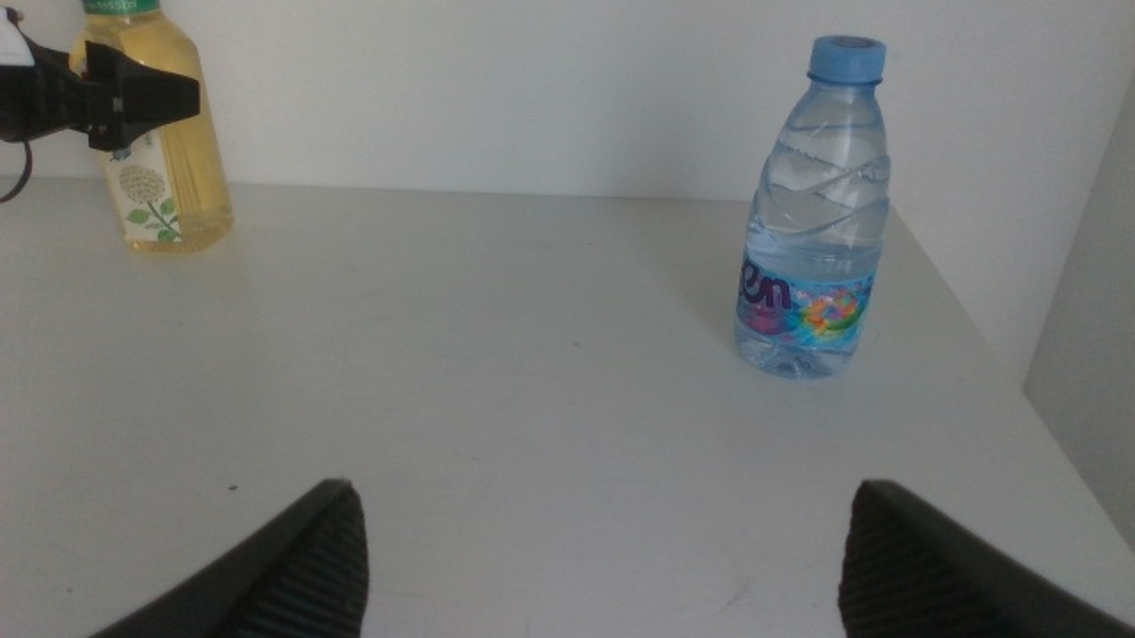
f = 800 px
> Find the true width of the bottle at column 821, row 204.
around 63 mm
> How much jaw opening does the blue cap require?
around 29 mm
> Whats the length of the bottle at column 821, row 204
around 170 mm
